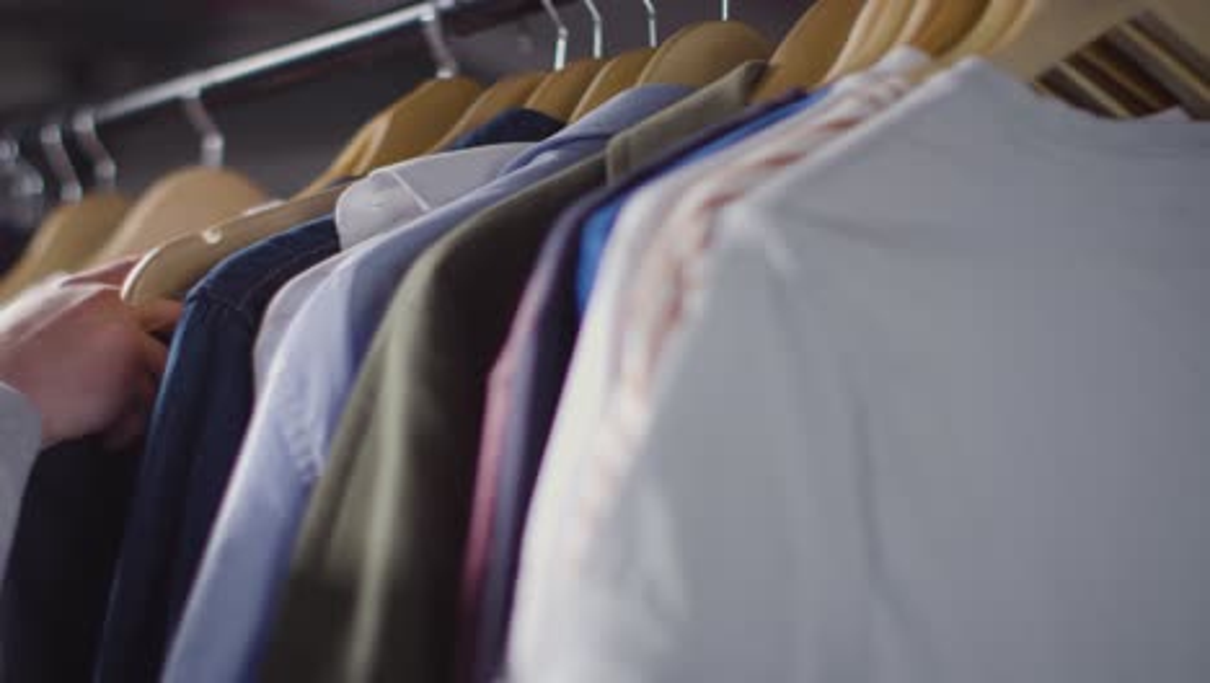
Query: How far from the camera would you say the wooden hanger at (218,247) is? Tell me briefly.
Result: Estimated at 1.56 meters.
